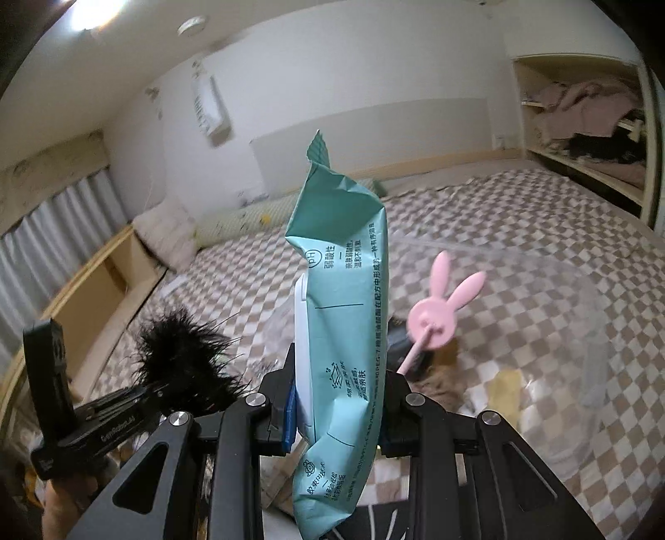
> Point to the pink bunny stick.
(441, 312)
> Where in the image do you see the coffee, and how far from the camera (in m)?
I can't find the coffee in this picture.
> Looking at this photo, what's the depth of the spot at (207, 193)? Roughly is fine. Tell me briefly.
The range from the camera to the spot at (207, 193) is 1.12 m.
